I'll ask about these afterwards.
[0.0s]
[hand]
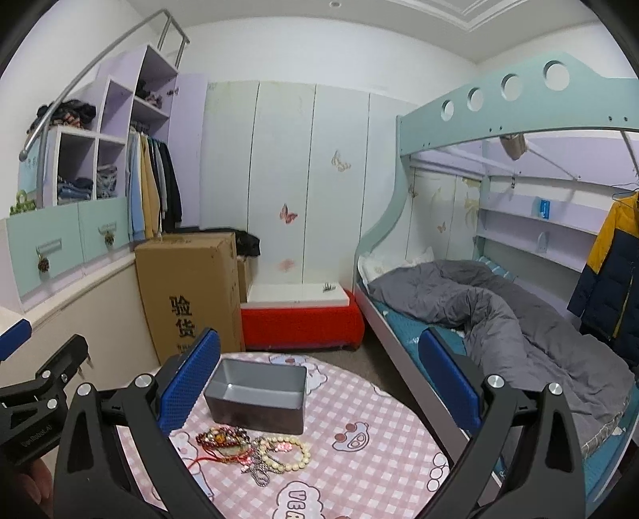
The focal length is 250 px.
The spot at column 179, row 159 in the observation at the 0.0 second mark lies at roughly 1.32m from the camera.
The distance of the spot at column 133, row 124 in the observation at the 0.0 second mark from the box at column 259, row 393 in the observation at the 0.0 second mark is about 1.60m.
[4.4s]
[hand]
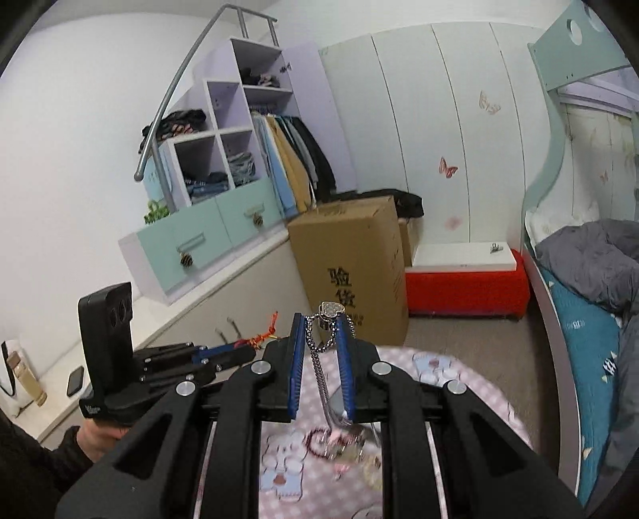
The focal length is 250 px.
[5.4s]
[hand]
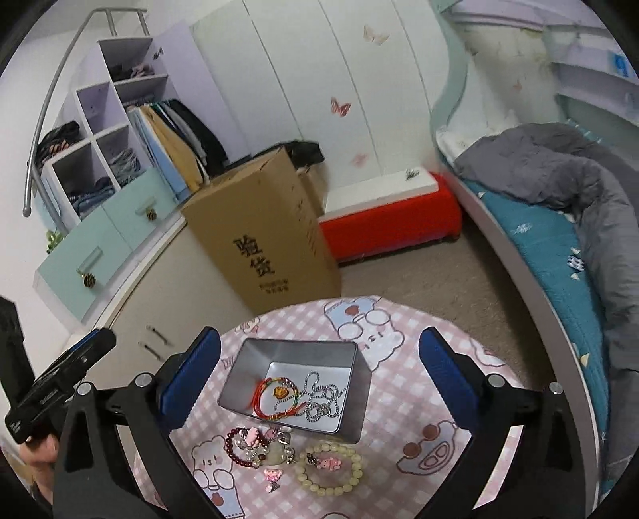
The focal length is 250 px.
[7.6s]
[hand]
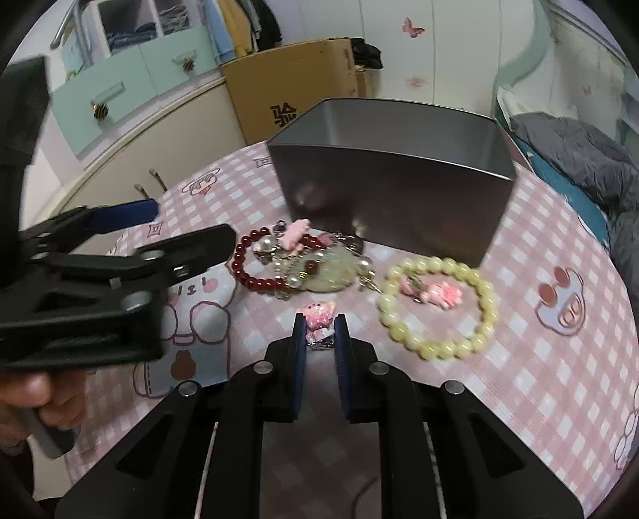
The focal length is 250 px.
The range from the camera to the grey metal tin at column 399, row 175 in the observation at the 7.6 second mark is 0.11m.
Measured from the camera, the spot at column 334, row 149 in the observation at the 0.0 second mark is 1.55m away.
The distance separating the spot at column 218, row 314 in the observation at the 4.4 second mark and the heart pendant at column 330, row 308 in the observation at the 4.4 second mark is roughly 0.81m.
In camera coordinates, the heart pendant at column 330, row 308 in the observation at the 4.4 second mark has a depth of 0.14m.
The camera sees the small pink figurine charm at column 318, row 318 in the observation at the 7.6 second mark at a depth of 0.13m.
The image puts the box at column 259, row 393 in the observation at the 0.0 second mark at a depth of 0.38m.
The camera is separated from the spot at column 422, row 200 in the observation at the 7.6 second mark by 0.12m.
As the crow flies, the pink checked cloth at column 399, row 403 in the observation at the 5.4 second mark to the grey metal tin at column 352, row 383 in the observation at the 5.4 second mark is 0.07m.
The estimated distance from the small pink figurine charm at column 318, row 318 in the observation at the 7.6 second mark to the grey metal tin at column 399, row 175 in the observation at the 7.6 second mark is 0.08m.
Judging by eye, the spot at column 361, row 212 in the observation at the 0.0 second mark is 1.69m from the camera.
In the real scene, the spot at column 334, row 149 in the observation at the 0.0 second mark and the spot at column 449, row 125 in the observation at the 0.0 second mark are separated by 0.80m, point to point.
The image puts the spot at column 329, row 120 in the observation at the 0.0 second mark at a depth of 1.49m.
